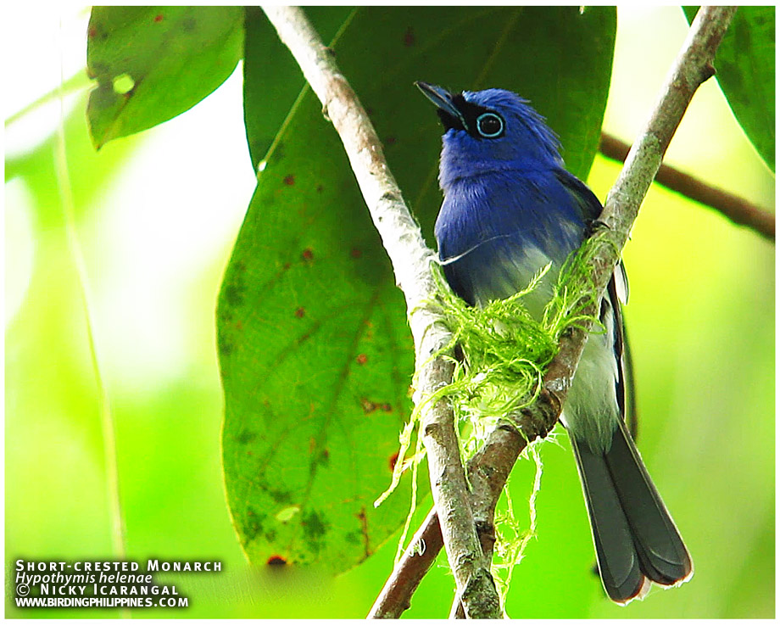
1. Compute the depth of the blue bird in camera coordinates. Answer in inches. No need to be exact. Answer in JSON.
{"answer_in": 12}
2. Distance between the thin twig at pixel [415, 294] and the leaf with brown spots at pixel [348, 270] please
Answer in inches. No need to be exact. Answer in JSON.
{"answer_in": 3}
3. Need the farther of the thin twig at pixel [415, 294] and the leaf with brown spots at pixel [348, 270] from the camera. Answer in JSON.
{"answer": "leaf with brown spots"}
